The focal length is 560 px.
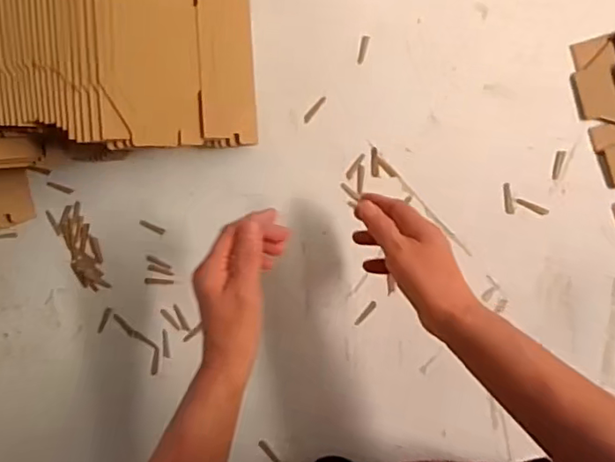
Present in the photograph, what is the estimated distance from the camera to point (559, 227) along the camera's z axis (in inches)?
25.03

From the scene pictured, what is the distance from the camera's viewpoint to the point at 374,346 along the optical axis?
2.124 ft

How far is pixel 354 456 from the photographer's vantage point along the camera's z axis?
655 mm

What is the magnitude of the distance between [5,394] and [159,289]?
232 millimetres

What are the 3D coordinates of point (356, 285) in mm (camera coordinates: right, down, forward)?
(52, 59, 646)

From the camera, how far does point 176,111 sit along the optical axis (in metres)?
0.532

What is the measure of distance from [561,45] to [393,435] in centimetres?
46.2

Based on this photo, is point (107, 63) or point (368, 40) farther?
point (368, 40)

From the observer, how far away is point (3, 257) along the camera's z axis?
25.32 inches

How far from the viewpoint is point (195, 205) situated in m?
0.642

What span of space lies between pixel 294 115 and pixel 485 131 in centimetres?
20.8

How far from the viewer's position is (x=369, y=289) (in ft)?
2.117

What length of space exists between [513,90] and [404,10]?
0.146 m

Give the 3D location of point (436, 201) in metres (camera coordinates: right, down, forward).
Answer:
(0.139, -0.034, 0.638)

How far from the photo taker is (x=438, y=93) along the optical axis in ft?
2.061

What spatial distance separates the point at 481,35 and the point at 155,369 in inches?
20.64

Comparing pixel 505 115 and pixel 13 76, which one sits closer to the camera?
pixel 13 76

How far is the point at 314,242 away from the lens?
643 millimetres

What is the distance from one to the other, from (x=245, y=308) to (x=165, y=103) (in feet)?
0.690

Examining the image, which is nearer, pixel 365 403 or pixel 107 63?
pixel 107 63

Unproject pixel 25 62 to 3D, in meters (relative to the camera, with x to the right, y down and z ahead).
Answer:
(-0.245, -0.147, 0.455)
